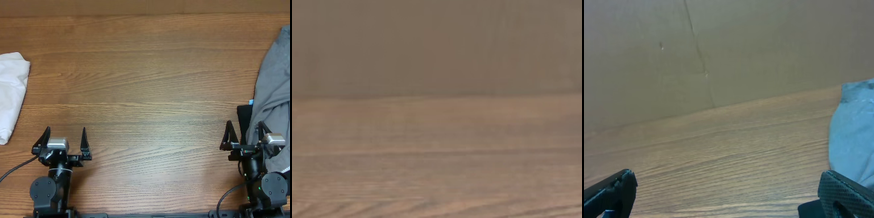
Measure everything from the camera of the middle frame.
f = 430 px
<question>The brown cardboard wall @ x=312, y=0 is less than 800 mm from camera, true?</question>
<answer>Yes.</answer>
<question>Any idea how far point x=329, y=50 is from point x=471, y=150? (in millimetres) Reply in plain English.</question>
<answer>I'd say 231 mm.</answer>
<question>Checking: how far is point x=415, y=25 from my camera right now? (in millimetres) Reply in plain English.</question>
<answer>The camera is 586 mm from point x=415, y=25.</answer>
<question>Check whether the distance from the camera to point x=471, y=150 is below 700 mm.</question>
<answer>Yes.</answer>
